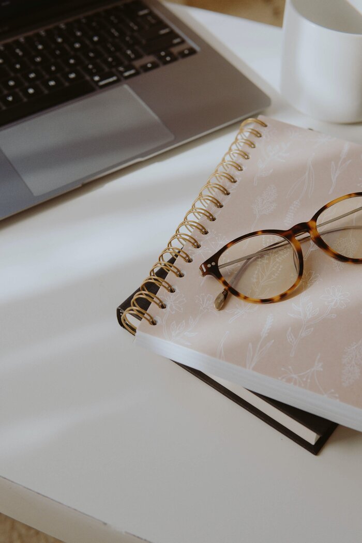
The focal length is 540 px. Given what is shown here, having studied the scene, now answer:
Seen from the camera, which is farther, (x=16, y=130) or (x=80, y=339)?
(x=16, y=130)

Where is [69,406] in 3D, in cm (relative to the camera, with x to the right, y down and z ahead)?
(-9, 11, 45)

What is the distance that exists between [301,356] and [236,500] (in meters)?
0.12

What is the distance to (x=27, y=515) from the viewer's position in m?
0.46

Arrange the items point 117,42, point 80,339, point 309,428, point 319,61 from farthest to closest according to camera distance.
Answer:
point 117,42
point 319,61
point 80,339
point 309,428

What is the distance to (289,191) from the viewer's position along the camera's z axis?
1.61ft

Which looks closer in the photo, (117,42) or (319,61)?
(319,61)

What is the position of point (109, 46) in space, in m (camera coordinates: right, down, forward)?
(-0.09, -0.28, 0.67)

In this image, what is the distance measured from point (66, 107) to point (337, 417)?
1.49 feet

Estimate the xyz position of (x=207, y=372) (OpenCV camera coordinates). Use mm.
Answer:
(20, 77, 410)

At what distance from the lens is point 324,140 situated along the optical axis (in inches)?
20.7

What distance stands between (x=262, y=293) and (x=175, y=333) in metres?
0.08

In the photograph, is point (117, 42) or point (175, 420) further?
point (117, 42)

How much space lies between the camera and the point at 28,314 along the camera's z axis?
500mm

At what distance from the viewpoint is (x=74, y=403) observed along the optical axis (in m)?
0.45

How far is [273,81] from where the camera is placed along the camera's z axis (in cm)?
70

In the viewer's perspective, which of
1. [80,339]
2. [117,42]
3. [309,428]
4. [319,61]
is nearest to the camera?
[309,428]

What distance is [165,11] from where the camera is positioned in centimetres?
74

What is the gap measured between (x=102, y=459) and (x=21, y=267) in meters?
0.21

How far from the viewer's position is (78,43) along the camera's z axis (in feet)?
2.22

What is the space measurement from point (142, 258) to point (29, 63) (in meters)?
0.30

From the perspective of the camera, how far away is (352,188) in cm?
49

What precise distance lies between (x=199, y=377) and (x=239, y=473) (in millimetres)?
81
